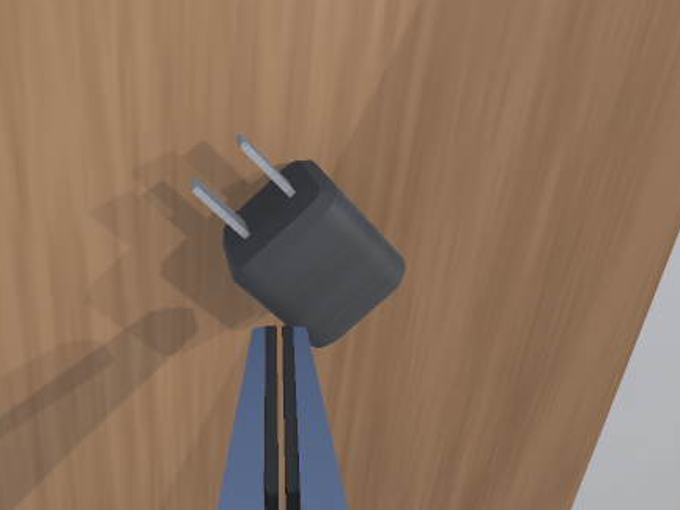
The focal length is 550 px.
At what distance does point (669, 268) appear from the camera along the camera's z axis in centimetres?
18.2

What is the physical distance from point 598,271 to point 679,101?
0.168 ft

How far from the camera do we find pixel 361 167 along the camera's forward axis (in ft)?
0.430

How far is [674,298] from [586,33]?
9.8 centimetres

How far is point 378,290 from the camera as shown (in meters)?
0.116

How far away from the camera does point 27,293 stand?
4.69 inches

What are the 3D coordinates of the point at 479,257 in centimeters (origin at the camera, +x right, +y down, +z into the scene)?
(3.7, 0.0, 15.5)

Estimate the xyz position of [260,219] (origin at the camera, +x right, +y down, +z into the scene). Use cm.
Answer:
(-1.7, -0.7, 11.4)

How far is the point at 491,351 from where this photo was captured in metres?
0.174

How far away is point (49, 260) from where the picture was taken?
0.117 metres

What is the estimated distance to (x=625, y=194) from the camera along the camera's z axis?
0.161m

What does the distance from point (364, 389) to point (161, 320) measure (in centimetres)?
6.4

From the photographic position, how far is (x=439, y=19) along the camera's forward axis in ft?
0.395

